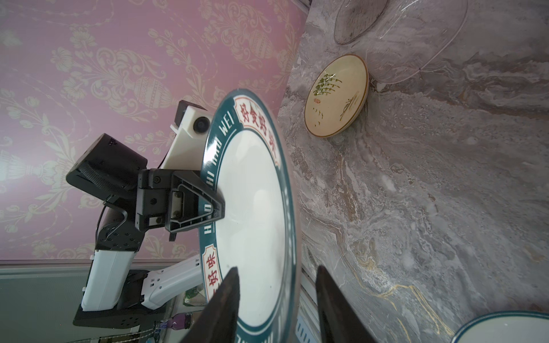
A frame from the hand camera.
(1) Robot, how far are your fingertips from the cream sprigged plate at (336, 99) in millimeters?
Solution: Approx. 443 mm
